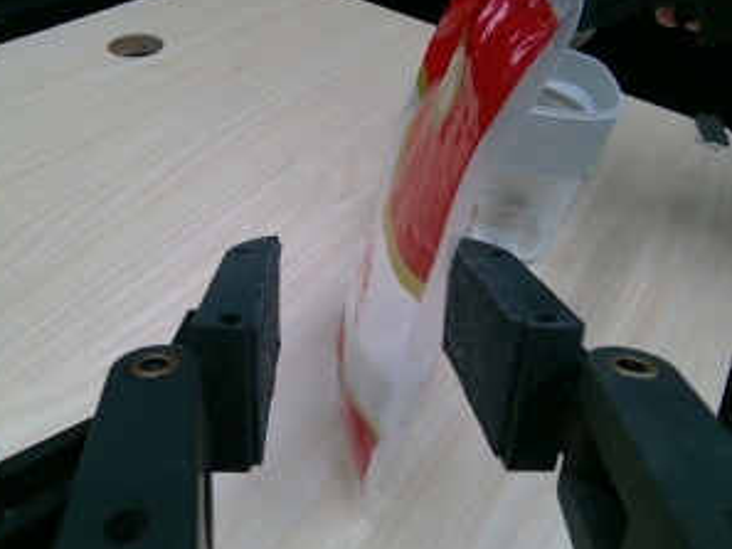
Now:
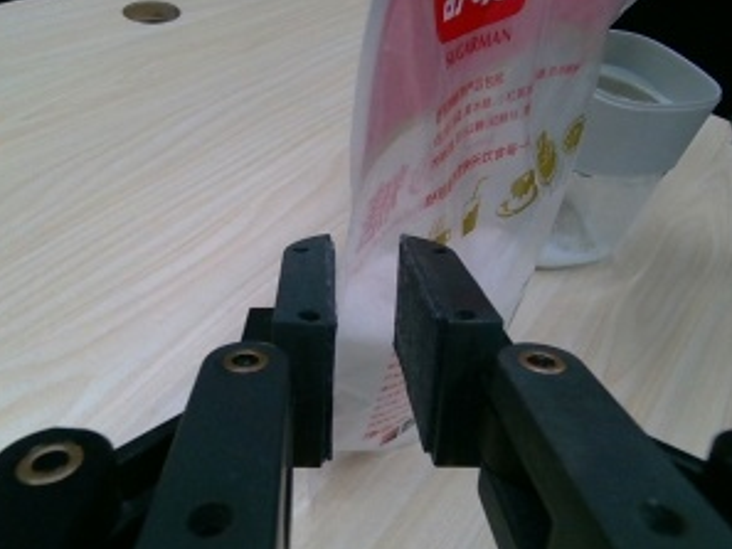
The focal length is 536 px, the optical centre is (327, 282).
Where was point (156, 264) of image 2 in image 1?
[152, 296]
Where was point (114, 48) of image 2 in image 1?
[102, 84]
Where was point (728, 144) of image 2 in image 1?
[692, 142]
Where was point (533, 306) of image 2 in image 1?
hidden
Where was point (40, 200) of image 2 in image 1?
[42, 241]
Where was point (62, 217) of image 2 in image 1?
[63, 256]
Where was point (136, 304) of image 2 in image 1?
[136, 334]
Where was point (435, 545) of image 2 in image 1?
[416, 542]
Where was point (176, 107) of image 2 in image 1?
[164, 140]
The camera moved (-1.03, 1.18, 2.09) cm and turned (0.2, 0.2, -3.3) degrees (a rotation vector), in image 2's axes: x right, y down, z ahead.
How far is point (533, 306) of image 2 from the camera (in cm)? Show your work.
In image 1: hidden, so can't triangulate
Depth by eye: about 27.9 cm
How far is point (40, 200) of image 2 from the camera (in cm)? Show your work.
In image 1: (42, 241)
Lens distortion: small
With the camera's turn undone = (42, 241) rotated by (-0.2, -0.2, 3.3) degrees = (42, 226)
Disparity in y = 226 - 200 = 26 px
Pixels from centre = 226 - 282 = -56 px
Depth = (focal length * move down - pixels from centre * move ahead) / disparity = (536 * 1.18 - (-56) * 2.09) / 26 = (632.48 - (-117.04)) / 26 = 749.52 / 26 = 28.8 cm
